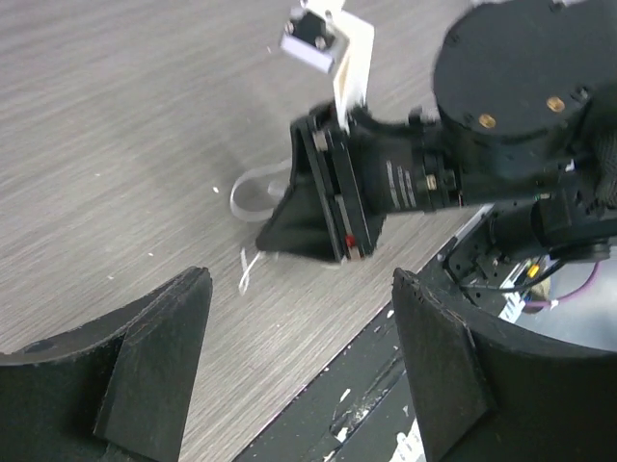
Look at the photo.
> Camera-to-point at (104, 418) range? In centimetres, please. No need to be exact.
7
> distance from camera to the point at (321, 27)? In centimetres, please. No need to be exact.
20
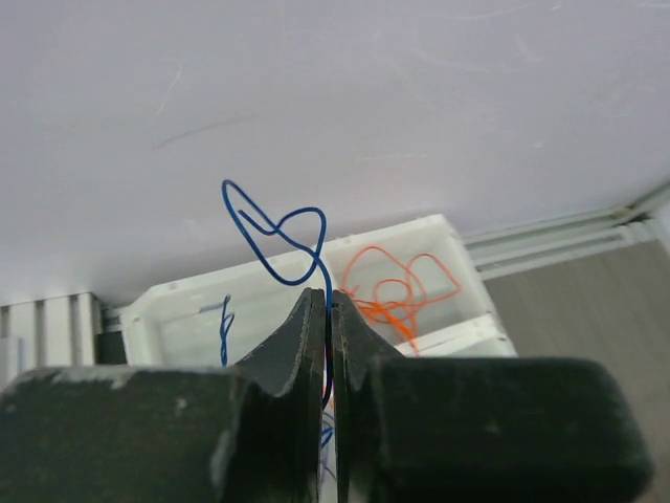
> Camera-to-point at (460, 195) range? In centimetres, please. No need to be exact.
42
> distance from camera to the point at (238, 115)? In centimetres, please. No need to be exact.
24
